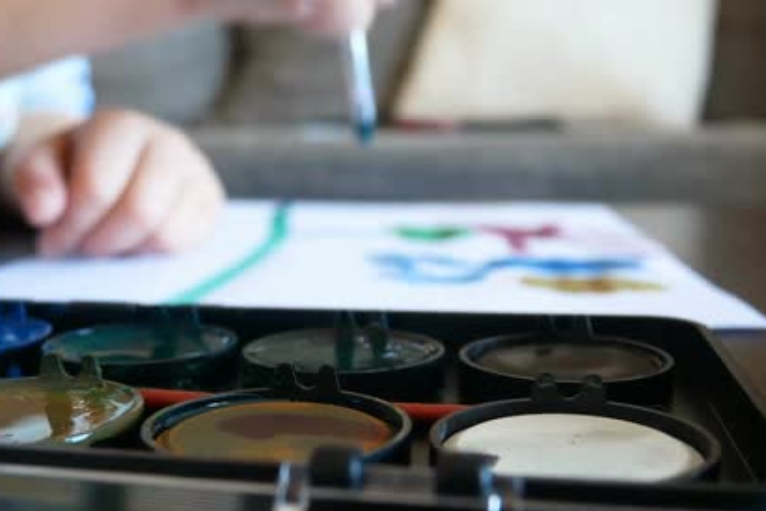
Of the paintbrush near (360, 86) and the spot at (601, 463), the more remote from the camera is the paintbrush near (360, 86).
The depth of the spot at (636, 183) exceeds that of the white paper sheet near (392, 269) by 20.6 cm.
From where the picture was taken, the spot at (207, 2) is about 29.9 cm away.
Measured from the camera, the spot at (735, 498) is 19.1 cm away.
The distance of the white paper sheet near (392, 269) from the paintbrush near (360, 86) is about 16.3 cm.
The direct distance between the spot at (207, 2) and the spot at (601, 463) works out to 12.8 cm.
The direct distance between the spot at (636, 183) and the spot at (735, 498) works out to 35.5 cm.
